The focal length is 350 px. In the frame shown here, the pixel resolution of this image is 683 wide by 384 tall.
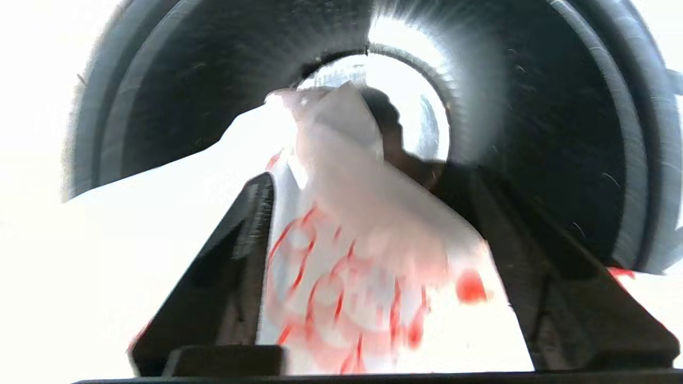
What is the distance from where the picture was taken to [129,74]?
0.17m

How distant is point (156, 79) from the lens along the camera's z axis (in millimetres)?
182

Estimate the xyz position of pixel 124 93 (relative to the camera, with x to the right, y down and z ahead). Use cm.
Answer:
(-11.0, -5.3, 17.6)

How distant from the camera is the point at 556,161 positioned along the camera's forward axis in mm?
174

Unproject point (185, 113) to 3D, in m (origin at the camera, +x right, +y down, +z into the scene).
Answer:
(-0.087, -0.047, 0.196)

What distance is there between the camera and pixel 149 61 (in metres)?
0.17

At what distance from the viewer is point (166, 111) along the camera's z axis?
19.4 cm

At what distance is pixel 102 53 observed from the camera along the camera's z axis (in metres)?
0.15

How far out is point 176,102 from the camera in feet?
0.63

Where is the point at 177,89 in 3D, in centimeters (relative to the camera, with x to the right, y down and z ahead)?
(-8.9, -5.8, 18.8)

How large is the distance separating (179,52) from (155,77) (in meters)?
0.02

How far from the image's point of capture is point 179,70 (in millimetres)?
181

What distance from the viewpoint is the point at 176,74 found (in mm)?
183
